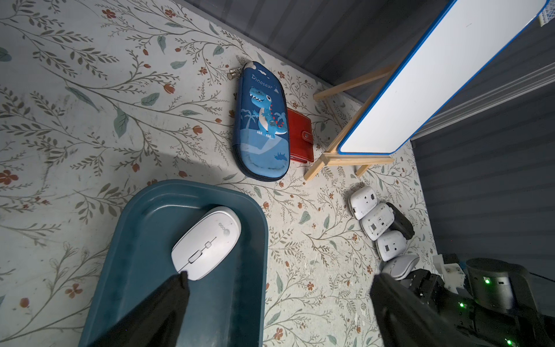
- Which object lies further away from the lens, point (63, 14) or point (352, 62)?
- point (352, 62)
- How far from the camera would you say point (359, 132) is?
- about 13.3 in
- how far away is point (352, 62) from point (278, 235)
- about 18.8 in
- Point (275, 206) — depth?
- about 14.1 in
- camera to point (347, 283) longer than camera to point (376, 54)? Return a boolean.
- false
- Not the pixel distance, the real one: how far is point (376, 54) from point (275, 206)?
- about 18.3 in
